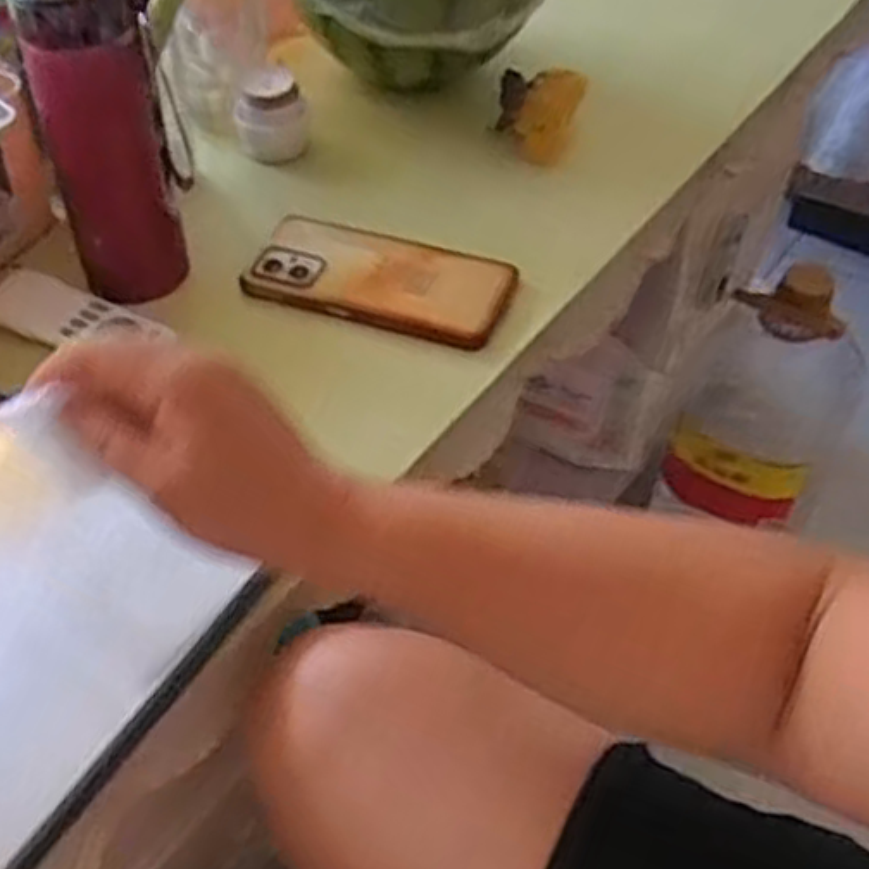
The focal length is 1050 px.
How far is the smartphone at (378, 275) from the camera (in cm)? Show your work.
Edge pixels: (257, 251), (506, 314)
Real size across the view ≈ 16.0 cm
Apparent size = √((506 - 257)² + (314 - 251)²) = 257 px
Distance = focal length · real size / apparent size = 1050 · 16.0 / 257 = 65.4 cm
